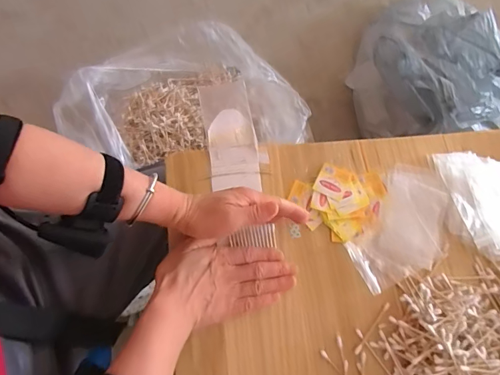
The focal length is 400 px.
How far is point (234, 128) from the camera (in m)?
0.52
